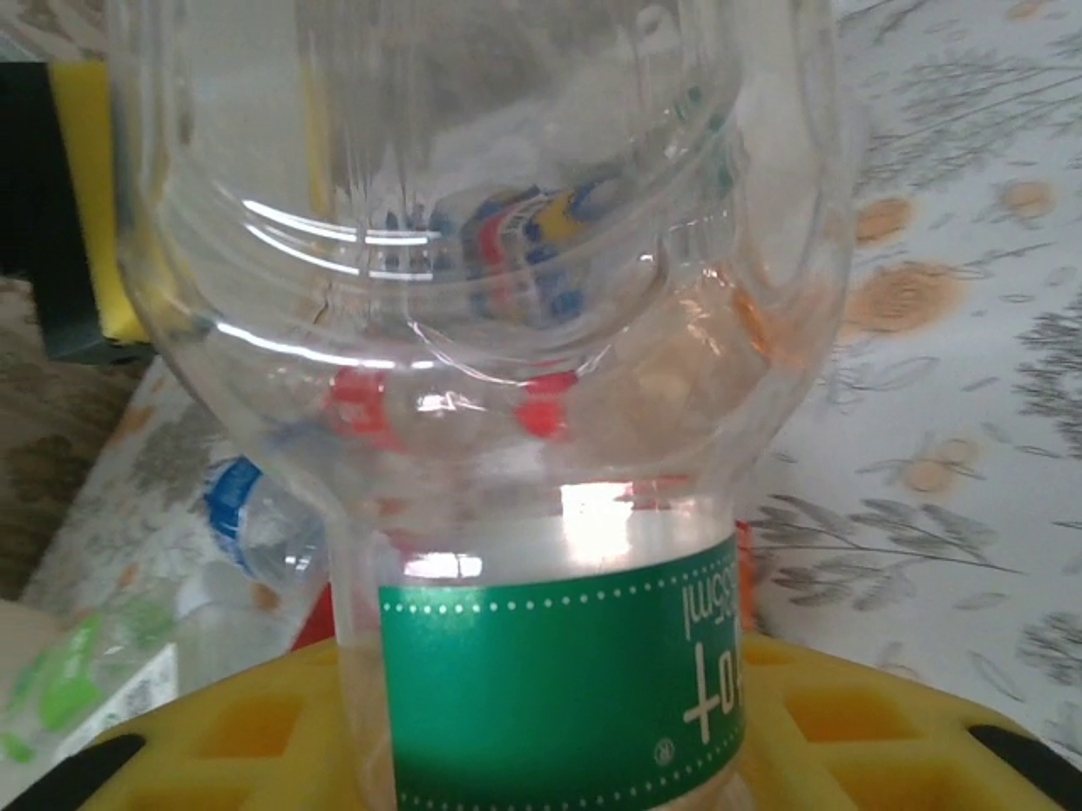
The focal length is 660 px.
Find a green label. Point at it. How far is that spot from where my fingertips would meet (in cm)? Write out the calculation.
Where the fingertips would meet: pixel (554, 656), depth ~ 9.3 cm
Green label: pixel (580, 693), depth ~ 5.1 cm
Ahead = object depth - fingertip depth = 5.1 - 9.3 = -4.2 cm
Right of the fingertips ~ 0.1 cm
Down from the fingertips ~ -1.3 cm
Distance = sqrt(ahead**2 + right**2 + down**2) = sqrt((-4.2)**2 + 0.1**2 + (-1.3)**2) = 4.4 cm
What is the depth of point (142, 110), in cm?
12.4
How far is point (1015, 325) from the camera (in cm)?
20.1
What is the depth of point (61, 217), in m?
0.128
